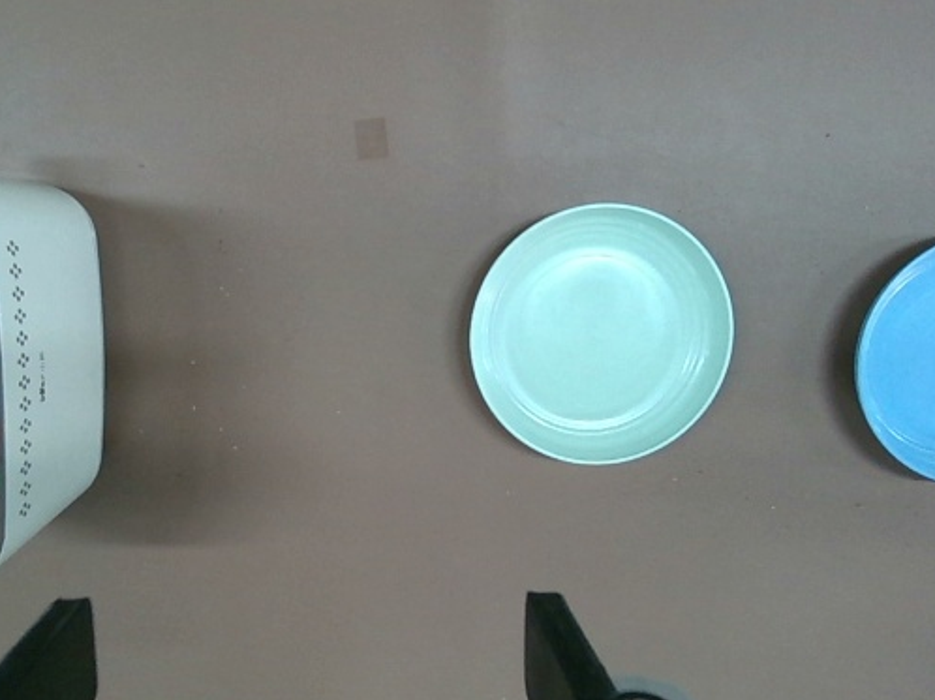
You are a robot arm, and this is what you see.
Suppose the toaster moved straight down the image without any sideways drift. Would it end up in the left half of the frame? Answer: Yes.
Want the toaster closer to the image centre? Push it from which side, right or left? Answer: Left.
